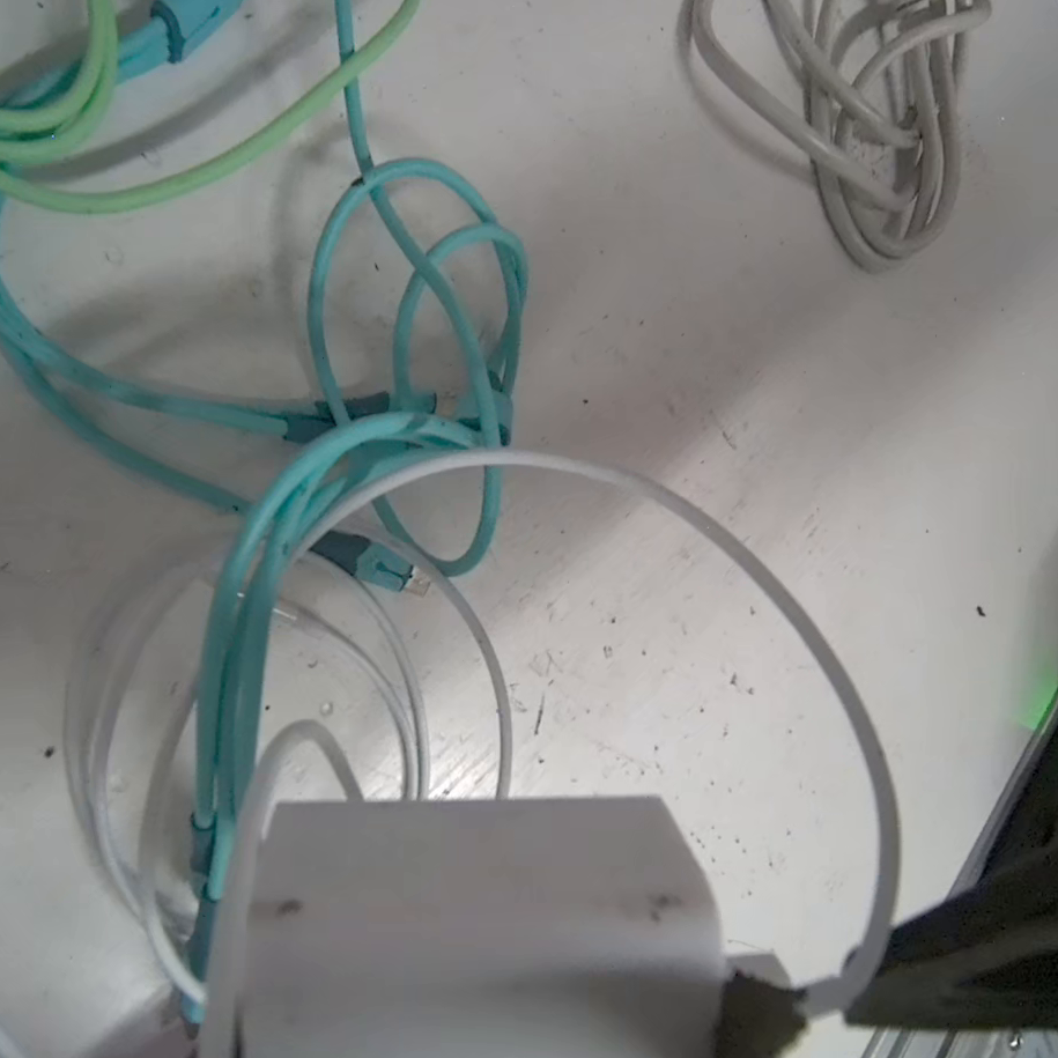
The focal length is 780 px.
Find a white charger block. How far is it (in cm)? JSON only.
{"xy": [481, 947], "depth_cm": 7.9}
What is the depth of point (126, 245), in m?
0.17
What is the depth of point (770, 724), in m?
0.29
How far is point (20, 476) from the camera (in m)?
0.16
